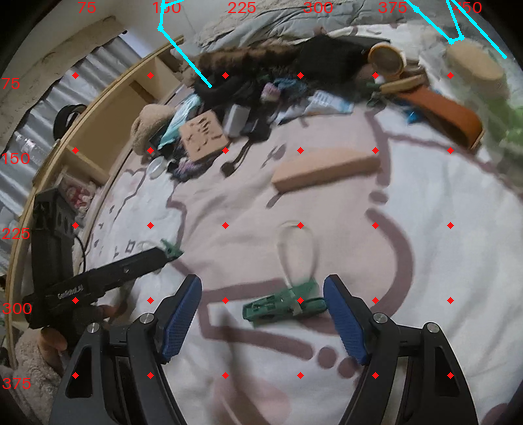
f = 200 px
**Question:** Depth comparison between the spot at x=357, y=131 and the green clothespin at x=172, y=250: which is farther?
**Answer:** the green clothespin at x=172, y=250

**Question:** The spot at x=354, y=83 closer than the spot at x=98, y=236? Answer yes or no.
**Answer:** yes

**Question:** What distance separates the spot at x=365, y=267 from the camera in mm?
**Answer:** 112 mm

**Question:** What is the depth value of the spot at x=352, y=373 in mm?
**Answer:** 83 mm

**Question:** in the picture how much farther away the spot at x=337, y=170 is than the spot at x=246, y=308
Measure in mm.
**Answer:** 23 mm

